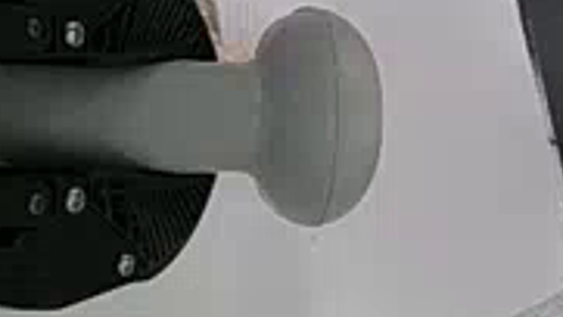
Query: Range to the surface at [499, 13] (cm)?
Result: roughly 52.8 centimetres
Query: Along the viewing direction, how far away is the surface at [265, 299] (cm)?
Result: roughly 34.2 centimetres
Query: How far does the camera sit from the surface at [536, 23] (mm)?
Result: roughly 2073 millimetres
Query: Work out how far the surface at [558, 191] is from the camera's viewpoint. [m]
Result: roughly 0.525 metres
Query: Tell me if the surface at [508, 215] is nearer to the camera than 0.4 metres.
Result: no
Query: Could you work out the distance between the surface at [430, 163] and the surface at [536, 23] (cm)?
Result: roughly 184.6 centimetres
